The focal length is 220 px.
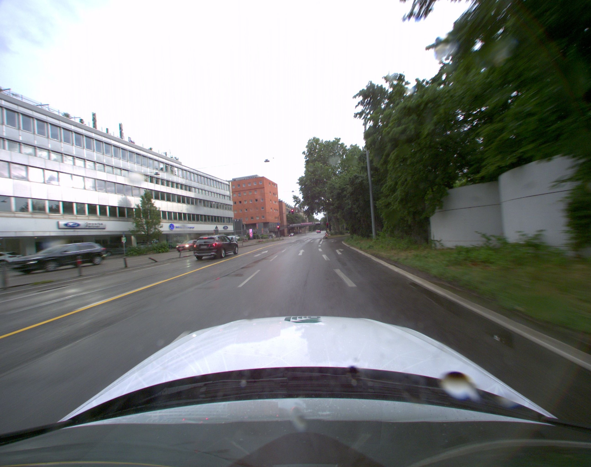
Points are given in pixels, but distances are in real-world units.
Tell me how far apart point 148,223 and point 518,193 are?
3904 centimetres

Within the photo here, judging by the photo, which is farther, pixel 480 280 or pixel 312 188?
pixel 312 188

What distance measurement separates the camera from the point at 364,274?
306 inches

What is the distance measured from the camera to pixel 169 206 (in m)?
41.4

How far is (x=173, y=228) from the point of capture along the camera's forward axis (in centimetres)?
4167

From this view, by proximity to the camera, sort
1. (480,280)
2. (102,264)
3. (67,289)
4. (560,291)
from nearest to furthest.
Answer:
(560,291), (480,280), (67,289), (102,264)

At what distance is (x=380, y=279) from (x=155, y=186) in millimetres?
43611

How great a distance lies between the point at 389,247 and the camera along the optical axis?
14.5m

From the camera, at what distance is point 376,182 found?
22011 millimetres

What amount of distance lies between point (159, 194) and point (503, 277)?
46.4 metres

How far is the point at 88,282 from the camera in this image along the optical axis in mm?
8315

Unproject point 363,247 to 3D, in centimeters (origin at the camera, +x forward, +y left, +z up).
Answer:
(1698, -490, -116)

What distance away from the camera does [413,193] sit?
11.8 meters

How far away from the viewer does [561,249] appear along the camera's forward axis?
6.17m

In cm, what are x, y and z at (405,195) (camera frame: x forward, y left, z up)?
(1247, -599, 205)

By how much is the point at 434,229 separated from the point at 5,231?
37.9m

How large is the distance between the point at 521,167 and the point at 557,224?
2.01m

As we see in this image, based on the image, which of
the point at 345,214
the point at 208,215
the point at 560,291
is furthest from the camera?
the point at 208,215

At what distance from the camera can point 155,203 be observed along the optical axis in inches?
1523

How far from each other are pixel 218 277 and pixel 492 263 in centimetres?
843

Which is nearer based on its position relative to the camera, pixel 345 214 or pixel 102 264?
pixel 102 264

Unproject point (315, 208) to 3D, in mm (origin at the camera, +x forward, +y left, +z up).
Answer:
(62529, -4584, 6658)

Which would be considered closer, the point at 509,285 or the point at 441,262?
the point at 509,285
